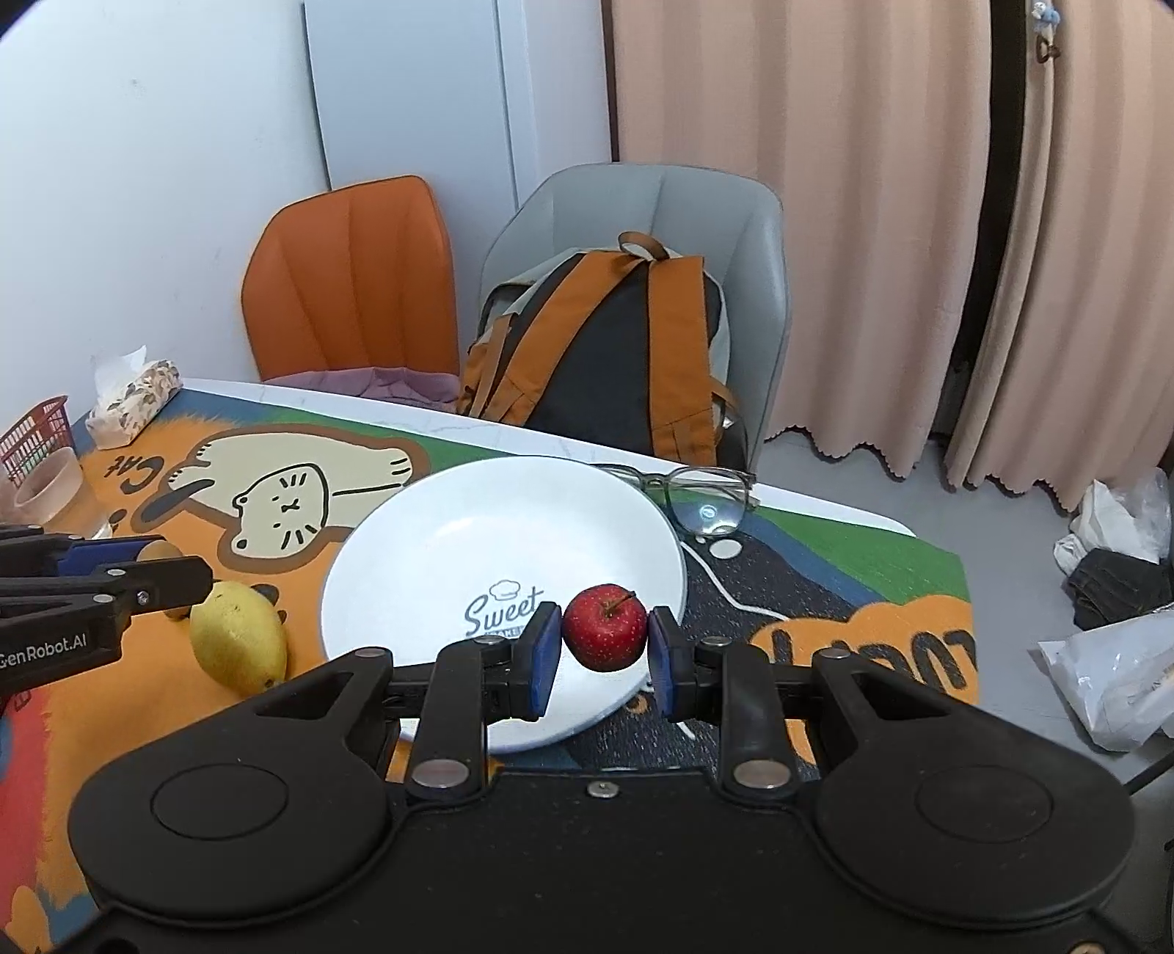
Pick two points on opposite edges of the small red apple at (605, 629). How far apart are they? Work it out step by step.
Physical size: about 2.3 cm
Edges: (605, 584), (605, 672)
Size in the image = 672 - 584 = 88 px
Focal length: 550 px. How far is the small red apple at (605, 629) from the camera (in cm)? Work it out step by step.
Depth = focal length * physical size / size in the image = 550 * 2.3 / 88 = 14.4 cm
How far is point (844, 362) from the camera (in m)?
1.373
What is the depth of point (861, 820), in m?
0.045
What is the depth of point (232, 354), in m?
0.941
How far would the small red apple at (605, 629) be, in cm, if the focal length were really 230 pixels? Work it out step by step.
Depth = focal length * physical size / size in the image = 230 * 2.3 / 88 = 6.0 cm
